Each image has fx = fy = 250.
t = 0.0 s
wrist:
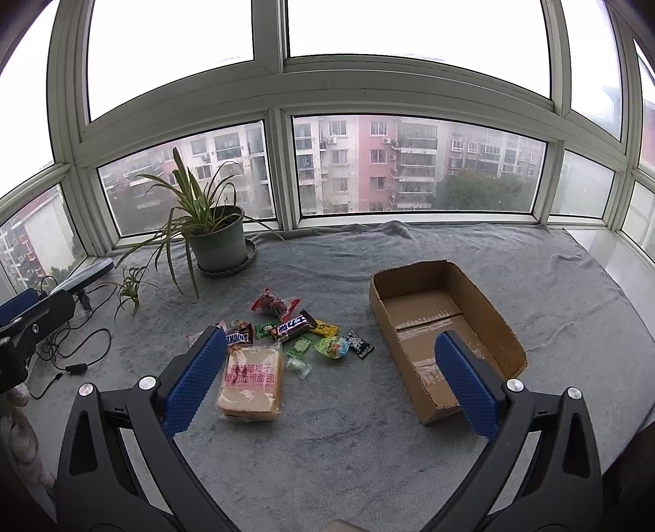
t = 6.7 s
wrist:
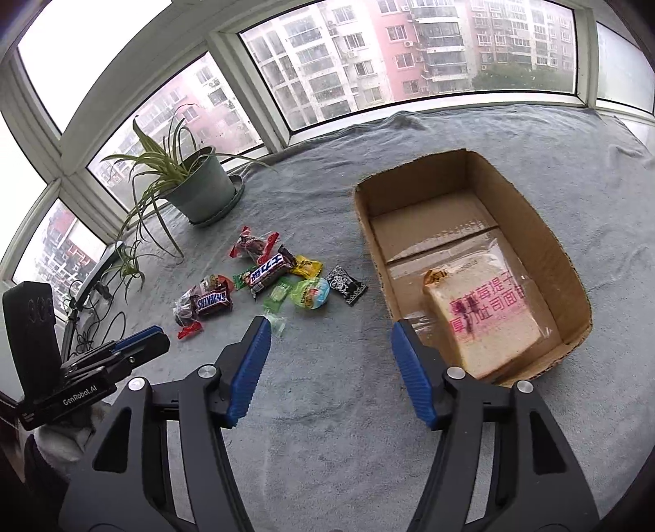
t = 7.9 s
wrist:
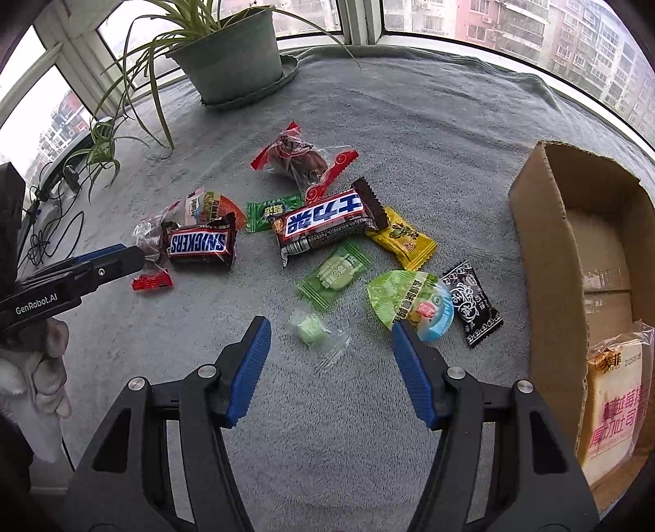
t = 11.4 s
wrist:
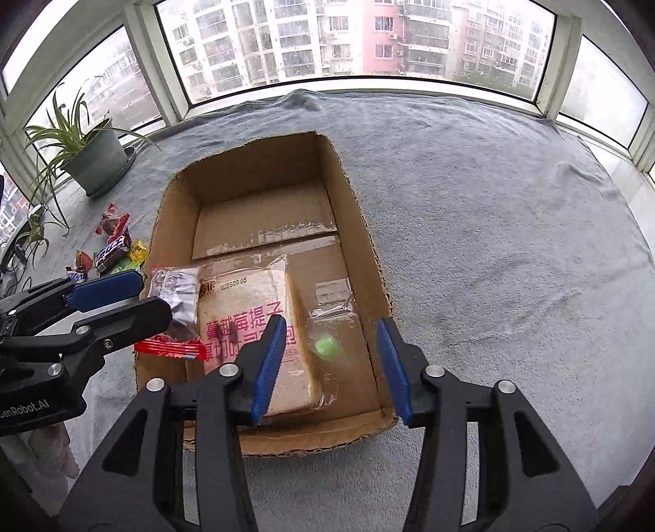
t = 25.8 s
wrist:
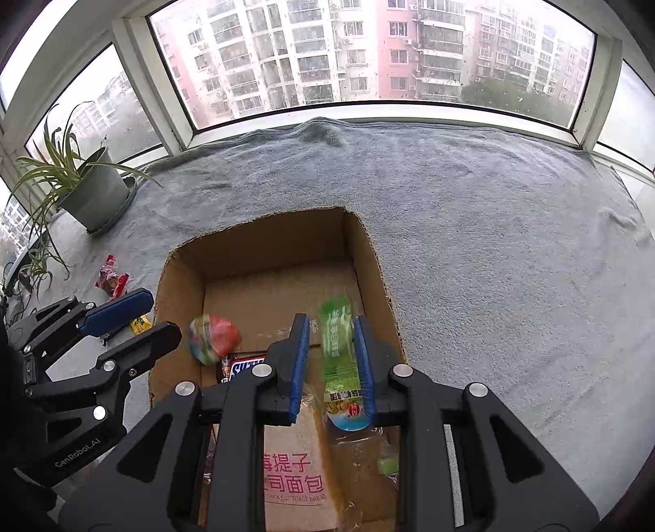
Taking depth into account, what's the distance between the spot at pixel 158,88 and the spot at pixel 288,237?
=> Best guess: 15.2 inches.
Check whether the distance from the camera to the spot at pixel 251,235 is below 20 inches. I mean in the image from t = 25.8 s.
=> Yes
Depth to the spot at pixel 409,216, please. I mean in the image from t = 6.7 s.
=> 12.2 inches, roughly.
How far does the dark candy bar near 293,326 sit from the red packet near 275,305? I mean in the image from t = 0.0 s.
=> 2.1 inches
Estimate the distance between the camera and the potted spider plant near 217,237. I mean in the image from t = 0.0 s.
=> 18.9 inches, roughly.
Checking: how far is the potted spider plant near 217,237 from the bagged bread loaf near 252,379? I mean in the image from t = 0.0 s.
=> Just about 11.8 inches.
